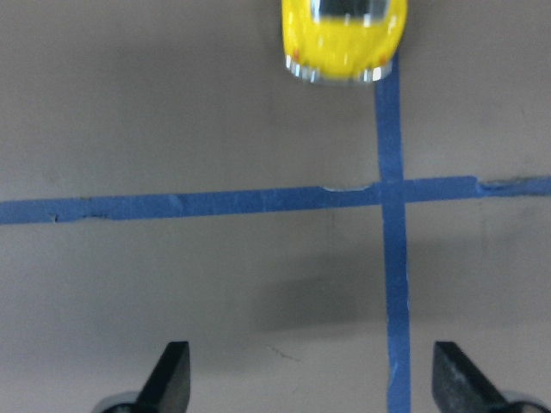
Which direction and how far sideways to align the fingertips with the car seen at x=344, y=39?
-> right: 1.0 centimeters
